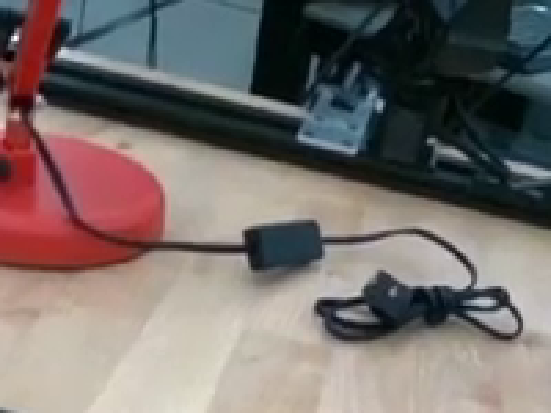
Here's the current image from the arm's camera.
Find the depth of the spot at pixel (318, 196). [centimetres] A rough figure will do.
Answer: approx. 70 cm
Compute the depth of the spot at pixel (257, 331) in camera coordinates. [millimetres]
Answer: approx. 484 mm
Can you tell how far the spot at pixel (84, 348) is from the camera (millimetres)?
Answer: approx. 443 mm
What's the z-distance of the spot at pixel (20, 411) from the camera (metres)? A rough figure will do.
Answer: approx. 0.39 m
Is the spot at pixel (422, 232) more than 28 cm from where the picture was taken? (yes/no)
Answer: yes
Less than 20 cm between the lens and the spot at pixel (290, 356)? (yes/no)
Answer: no
